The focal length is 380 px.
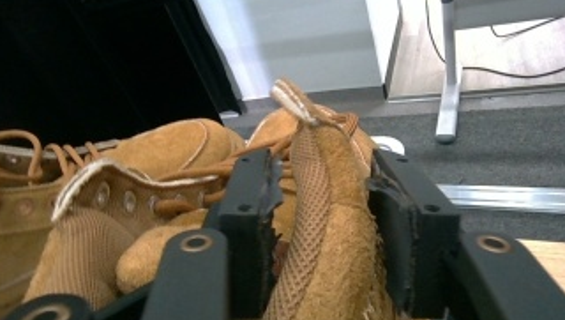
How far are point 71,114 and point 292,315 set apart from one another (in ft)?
4.728

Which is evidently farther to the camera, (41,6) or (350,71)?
(350,71)

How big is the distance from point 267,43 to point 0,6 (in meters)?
0.958

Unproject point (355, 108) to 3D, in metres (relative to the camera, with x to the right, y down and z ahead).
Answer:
(0.329, -0.229, 1.717)

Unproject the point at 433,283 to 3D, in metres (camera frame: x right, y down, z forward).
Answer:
(0.031, 0.025, 0.077)

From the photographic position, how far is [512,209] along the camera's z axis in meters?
1.120

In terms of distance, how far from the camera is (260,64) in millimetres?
1794

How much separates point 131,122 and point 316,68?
0.817 m

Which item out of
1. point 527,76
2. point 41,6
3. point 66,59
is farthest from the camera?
point 527,76

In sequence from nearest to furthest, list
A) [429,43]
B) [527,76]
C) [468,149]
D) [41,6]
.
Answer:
[41,6]
[468,149]
[527,76]
[429,43]

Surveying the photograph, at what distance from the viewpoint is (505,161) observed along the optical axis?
1254 millimetres

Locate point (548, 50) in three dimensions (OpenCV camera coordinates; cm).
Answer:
(112.6, -46.4, 159.6)

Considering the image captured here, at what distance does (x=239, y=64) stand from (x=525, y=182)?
1.277 m

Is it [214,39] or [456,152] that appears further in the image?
[214,39]

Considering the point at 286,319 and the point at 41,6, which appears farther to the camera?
the point at 41,6

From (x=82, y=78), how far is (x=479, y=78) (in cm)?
154.6

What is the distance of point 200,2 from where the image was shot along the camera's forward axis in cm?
166.1

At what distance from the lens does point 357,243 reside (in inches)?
3.28

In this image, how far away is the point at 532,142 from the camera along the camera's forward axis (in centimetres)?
127.5

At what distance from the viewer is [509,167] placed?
123.4 centimetres

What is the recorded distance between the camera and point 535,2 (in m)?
1.325

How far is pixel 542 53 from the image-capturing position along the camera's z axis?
1.595m

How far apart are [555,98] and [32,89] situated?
5.915ft
